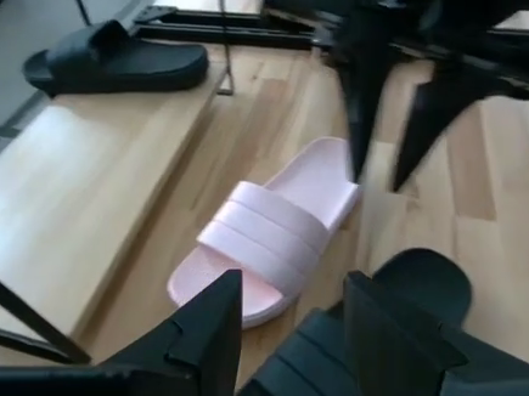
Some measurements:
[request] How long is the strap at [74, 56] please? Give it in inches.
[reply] I make the strap at [74, 56] about 4.4 inches.
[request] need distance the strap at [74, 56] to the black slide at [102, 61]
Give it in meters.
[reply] Best guess: 0.032 meters.
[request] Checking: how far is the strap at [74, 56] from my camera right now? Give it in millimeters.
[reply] It's 473 millimeters away.
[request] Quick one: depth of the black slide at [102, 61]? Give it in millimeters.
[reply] Somewhere near 489 millimeters.
